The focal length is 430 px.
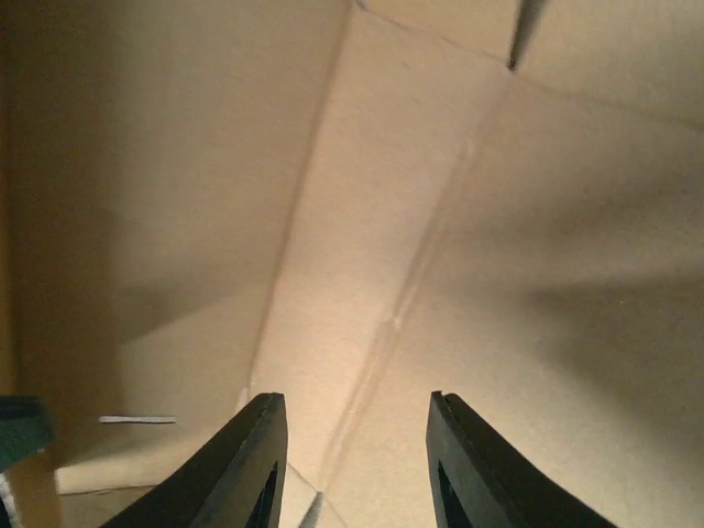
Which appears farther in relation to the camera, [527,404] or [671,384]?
[527,404]

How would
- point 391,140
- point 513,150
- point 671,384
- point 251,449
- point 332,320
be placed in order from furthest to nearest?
point 332,320, point 391,140, point 513,150, point 671,384, point 251,449

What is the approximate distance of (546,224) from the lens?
0.359 ft

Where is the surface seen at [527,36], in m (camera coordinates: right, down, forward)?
(0.046, -0.059, 0.110)

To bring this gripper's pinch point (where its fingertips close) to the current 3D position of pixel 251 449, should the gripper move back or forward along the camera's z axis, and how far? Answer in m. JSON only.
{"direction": "back", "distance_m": 0.028}

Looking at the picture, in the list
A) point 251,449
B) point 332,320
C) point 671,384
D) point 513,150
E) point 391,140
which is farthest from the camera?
point 332,320

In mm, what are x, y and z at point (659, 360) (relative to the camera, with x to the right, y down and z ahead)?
(68, 21, 93)

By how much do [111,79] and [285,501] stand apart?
0.183 m

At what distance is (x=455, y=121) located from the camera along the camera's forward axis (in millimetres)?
126

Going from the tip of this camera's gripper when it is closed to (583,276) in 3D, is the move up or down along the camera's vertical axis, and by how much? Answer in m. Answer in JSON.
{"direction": "up", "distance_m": 0.031}

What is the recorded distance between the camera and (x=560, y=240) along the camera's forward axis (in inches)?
4.22

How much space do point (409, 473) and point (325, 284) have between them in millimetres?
74

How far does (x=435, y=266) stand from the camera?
0.134m

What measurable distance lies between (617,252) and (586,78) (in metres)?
0.042

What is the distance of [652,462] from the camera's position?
95 mm

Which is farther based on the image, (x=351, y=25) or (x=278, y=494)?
(x=351, y=25)

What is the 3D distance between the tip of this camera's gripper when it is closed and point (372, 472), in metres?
0.076

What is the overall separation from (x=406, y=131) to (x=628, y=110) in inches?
2.45

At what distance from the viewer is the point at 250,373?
0.664 ft

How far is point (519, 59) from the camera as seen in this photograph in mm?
111

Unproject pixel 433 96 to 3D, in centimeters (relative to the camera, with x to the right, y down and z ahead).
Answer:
(2.6, -5.1, 13.0)

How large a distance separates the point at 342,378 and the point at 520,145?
104 mm

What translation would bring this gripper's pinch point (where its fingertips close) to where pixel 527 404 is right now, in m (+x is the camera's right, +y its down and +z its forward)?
(0.046, 0.004, 0.020)

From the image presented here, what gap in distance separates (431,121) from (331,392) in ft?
0.352

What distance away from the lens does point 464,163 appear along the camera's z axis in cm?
12.5

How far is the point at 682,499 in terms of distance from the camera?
92 mm

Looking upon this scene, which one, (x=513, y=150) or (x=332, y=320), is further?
(x=332, y=320)
